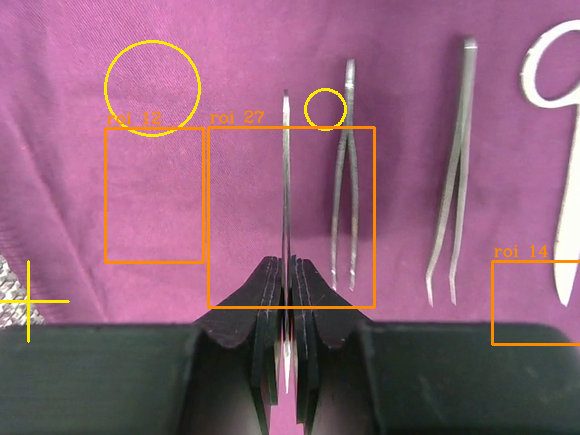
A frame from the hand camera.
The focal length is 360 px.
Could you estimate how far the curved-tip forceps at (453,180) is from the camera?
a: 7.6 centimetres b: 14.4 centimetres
b
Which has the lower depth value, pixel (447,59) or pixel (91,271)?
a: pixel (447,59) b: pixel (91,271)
a
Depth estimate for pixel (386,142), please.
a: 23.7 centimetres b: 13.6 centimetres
b
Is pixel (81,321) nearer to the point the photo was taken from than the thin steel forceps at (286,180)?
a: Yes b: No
b
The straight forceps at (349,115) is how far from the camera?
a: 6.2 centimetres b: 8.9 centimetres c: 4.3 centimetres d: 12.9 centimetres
d
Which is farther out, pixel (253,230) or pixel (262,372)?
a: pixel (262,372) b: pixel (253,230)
b
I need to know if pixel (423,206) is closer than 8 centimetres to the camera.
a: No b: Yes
a
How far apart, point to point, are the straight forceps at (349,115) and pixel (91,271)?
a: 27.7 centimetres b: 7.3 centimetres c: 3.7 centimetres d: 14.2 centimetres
d
